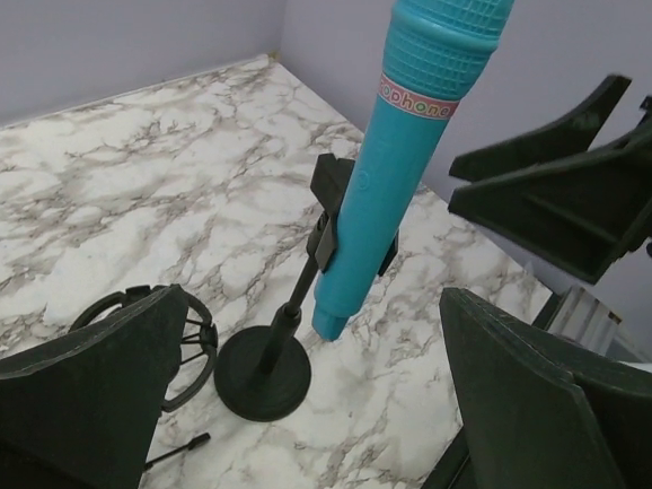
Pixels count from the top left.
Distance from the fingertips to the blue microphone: 0.114 metres.
